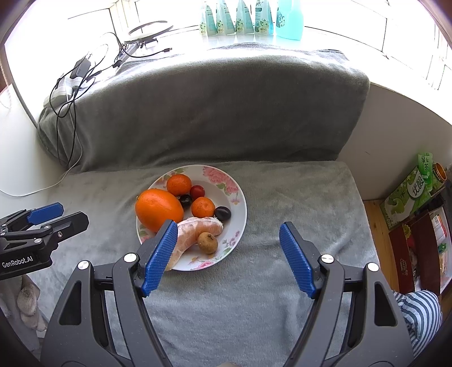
Between the red cherry tomato and the small brown longan, the one more in the foreground is the small brown longan.
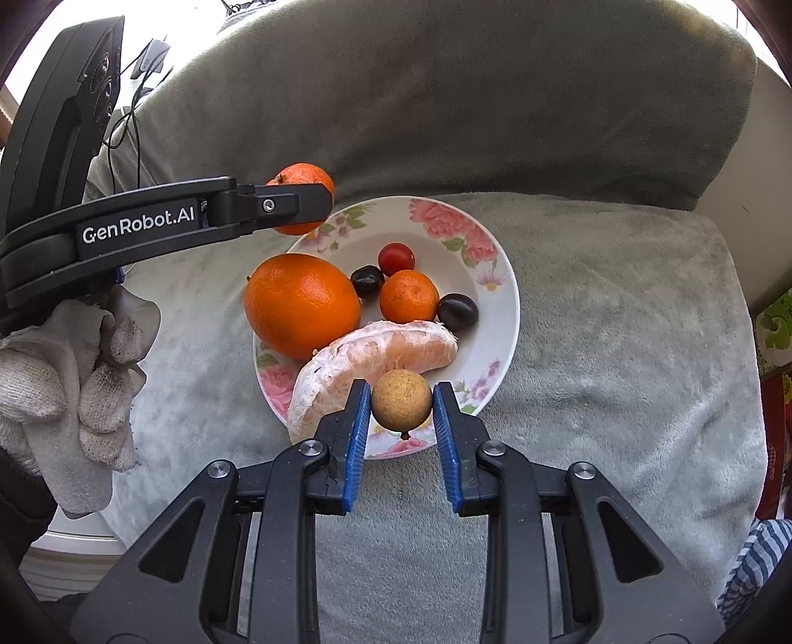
Between the small brown longan and the floral plate, the one more in the foreground is the small brown longan.
